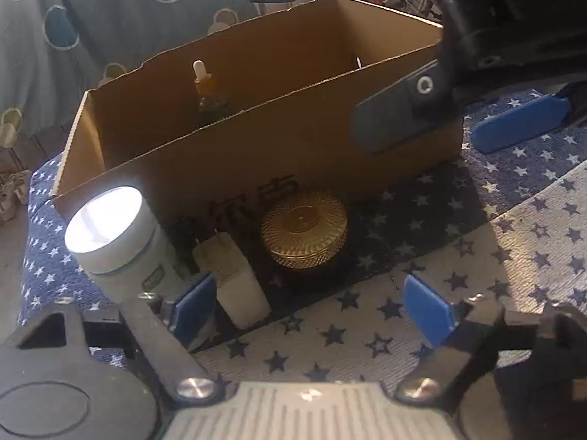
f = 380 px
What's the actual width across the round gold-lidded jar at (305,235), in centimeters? Probably around 5.7 cm.
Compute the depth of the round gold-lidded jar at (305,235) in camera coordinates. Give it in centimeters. Its depth is about 23.8 cm.
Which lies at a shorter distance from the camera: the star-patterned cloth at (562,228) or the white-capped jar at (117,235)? The white-capped jar is nearer the lens.
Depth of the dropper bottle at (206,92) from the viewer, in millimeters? Approximately 370 mm.
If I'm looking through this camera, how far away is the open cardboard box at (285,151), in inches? Roughly 10.0 in from the viewpoint.
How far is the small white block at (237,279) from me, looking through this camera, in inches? Its depth is about 8.5 in.
